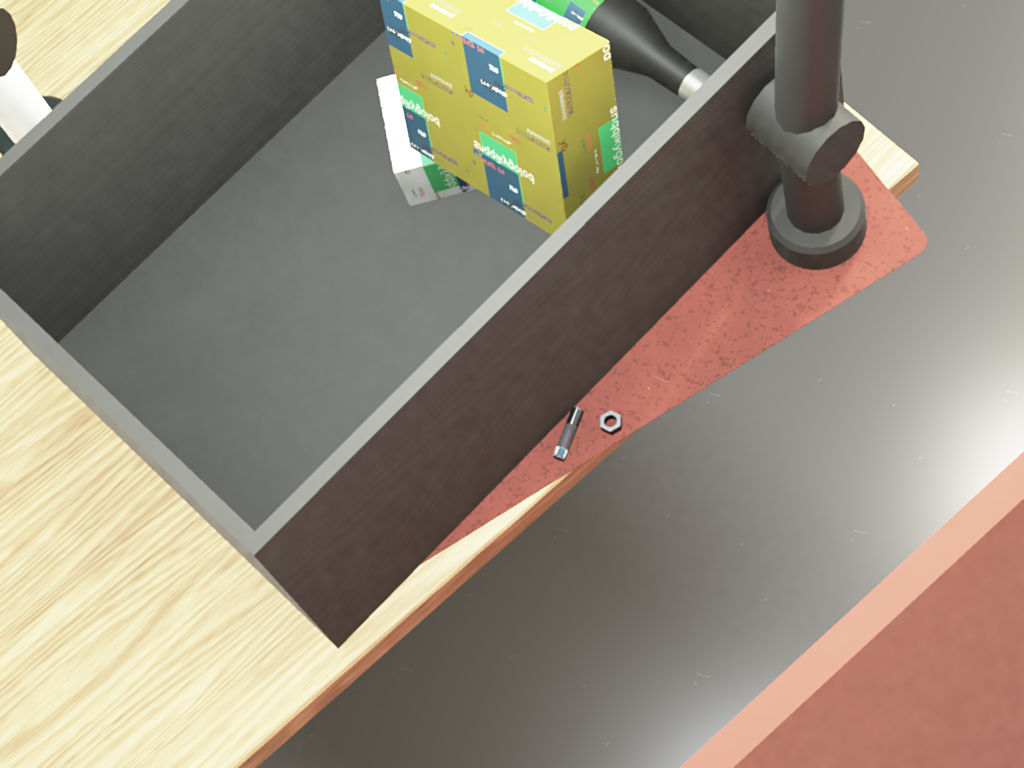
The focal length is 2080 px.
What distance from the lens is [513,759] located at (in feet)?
8.230

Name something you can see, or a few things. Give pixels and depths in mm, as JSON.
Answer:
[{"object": "box", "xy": [507, 100], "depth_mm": 1546}, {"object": "battery", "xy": [568, 434], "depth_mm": 1656}]

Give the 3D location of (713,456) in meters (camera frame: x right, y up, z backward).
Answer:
(0.254, -0.091, -2.620)

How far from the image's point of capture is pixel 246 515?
169.0 cm

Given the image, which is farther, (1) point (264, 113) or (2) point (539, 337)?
(1) point (264, 113)

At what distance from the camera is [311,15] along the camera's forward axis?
1770 millimetres

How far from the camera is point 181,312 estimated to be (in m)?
1.781

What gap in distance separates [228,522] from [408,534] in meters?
0.190

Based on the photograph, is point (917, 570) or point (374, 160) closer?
point (917, 570)

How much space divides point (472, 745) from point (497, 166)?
43.17 inches

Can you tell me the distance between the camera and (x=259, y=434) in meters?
1.718

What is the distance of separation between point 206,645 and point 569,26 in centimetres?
56.4

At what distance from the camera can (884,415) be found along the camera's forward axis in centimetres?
259.8

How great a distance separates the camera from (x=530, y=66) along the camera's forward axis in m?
1.506

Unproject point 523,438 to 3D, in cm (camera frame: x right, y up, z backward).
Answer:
(0.9, -4.3, -164.2)

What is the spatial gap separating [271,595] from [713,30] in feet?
1.962

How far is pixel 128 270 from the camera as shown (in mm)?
1802

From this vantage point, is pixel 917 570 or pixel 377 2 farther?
pixel 377 2
